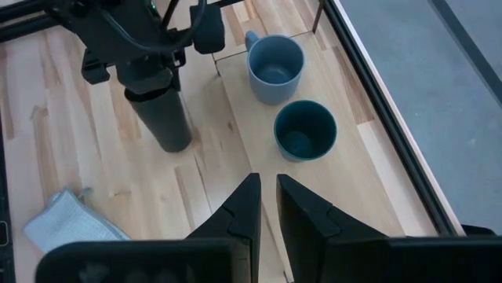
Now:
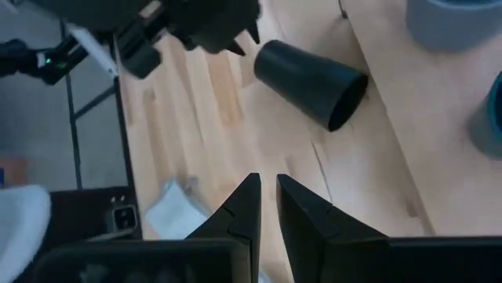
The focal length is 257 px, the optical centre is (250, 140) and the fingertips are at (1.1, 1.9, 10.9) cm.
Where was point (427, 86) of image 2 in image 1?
[261, 122]
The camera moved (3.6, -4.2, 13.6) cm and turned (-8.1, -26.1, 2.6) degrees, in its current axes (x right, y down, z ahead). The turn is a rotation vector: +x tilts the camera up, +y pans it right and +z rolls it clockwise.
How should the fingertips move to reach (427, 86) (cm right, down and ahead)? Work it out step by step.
Match in image 1: (261, 122)
Lens distortion: small, but the parallax is too slight for a reliable depth
Depth ~ 25.3 cm
Right of the camera ~ 17.8 cm
Down from the camera ~ -5.4 cm
From the fingertips = (right, down, depth) - fingertips = (17.8, -5.4, 25.3) - (1.1, 1.9, 10.9) = (16.7, -7.3, 14.4) cm
Would the fingertips close on that exact spot? no
